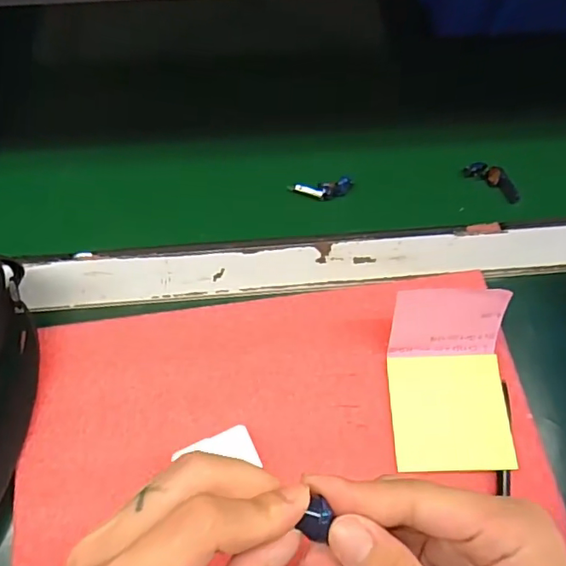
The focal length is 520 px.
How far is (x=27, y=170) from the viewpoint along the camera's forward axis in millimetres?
662

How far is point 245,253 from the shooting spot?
424mm

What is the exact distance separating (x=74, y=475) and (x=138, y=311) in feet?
0.394

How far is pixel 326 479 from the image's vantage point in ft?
0.717

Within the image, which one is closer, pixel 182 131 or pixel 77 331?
pixel 77 331

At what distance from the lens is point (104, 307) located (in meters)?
0.400

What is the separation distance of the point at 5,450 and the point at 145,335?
0.374 feet

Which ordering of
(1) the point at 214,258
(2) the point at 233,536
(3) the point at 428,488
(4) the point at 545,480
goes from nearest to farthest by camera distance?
1. (2) the point at 233,536
2. (3) the point at 428,488
3. (4) the point at 545,480
4. (1) the point at 214,258

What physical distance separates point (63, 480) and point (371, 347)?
224mm

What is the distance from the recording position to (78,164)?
0.693 meters

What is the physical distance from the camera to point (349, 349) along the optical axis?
381mm

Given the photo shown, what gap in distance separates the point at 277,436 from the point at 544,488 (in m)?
0.178

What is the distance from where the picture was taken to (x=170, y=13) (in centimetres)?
92.1

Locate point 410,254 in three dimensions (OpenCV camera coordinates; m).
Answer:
(0.103, -0.023, 0.426)

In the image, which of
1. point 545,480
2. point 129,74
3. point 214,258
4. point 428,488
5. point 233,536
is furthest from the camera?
point 129,74

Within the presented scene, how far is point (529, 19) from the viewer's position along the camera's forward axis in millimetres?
522

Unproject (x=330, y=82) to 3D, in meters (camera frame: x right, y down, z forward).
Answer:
(0.089, -0.379, 0.989)

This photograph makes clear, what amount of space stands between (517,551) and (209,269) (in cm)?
28.8

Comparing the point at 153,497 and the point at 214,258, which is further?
the point at 214,258

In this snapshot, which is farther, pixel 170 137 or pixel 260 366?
pixel 170 137

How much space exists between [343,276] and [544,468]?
0.630ft

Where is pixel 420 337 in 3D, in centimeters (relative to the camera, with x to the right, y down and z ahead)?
(9.7, 3.8, 37.0)

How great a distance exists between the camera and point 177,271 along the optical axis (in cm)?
41.4
